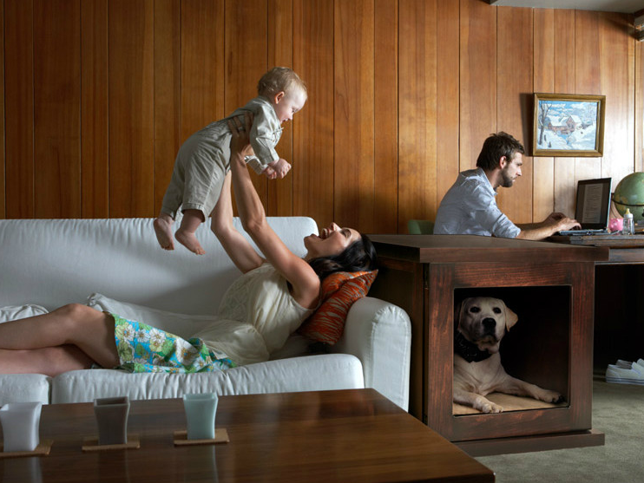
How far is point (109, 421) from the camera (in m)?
1.295
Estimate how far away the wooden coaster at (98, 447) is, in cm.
129.6
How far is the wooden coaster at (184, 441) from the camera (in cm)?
133.4
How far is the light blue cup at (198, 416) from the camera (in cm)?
132.4
